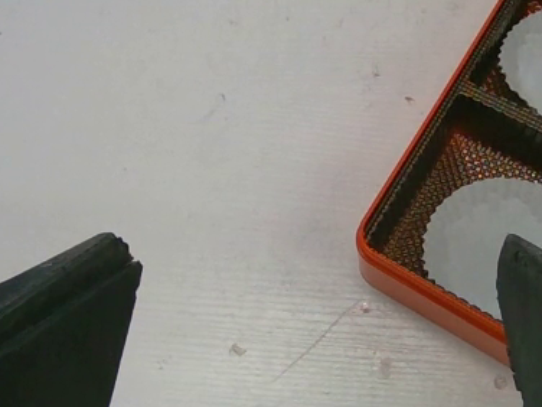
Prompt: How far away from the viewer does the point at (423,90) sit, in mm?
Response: I'd estimate 373 mm.

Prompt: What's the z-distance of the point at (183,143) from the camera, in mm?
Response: Close to 387 mm.

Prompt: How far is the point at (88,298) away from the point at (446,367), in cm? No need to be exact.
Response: roughly 24 cm

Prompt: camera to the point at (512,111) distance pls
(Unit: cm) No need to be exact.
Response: 31 cm, roughly.

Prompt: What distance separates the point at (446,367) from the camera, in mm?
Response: Around 317 mm.

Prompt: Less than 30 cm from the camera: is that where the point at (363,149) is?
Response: nope

